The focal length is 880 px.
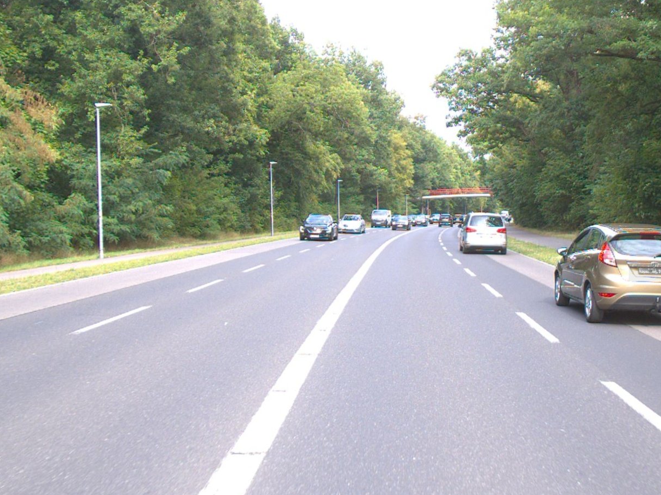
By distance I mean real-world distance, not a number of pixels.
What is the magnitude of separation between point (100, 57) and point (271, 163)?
41.4m

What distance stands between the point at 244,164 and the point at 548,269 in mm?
44955

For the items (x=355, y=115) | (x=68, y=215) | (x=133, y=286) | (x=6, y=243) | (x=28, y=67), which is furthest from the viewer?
(x=355, y=115)

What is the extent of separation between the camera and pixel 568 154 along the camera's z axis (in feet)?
233

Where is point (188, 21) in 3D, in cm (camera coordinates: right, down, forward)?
(-700, -1067, 4408)

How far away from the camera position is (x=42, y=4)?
4003cm

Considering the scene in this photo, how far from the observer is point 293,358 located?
950 centimetres

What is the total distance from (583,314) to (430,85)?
62511 millimetres

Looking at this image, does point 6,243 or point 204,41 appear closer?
point 6,243

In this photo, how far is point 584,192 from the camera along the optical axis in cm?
6274

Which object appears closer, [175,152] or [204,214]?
[175,152]

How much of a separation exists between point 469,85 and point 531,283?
52.3 meters

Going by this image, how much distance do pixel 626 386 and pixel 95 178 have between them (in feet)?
103

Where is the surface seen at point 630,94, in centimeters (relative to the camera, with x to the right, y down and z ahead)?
(1419, -694, 4068)

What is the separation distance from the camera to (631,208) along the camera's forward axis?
44.8m

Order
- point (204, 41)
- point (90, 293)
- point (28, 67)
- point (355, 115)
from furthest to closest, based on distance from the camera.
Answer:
1. point (355, 115)
2. point (204, 41)
3. point (28, 67)
4. point (90, 293)

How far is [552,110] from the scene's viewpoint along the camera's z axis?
6455cm

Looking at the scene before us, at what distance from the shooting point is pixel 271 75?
3069 inches

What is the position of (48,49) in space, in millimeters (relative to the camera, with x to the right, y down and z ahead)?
(-12321, -8340, 39809)

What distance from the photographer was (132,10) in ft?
123

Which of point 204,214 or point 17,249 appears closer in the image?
point 17,249

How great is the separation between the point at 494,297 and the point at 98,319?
7277 millimetres

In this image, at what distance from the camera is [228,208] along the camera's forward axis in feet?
201
